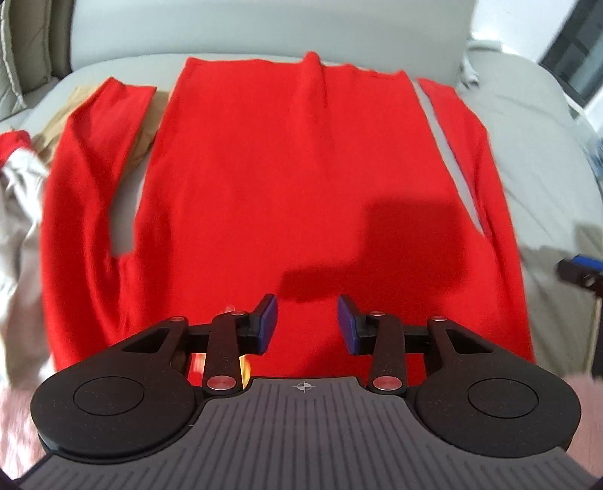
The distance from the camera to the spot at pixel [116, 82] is 282 millimeters.
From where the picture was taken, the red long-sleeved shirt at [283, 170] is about 288 millimeters away.
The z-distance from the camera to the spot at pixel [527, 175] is 327 millimeters.
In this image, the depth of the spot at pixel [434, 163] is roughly 332 millimeters.
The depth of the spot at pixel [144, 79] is 354 millimeters.
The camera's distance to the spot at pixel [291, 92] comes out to 357 millimeters.
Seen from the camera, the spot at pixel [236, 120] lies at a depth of 317 millimeters.
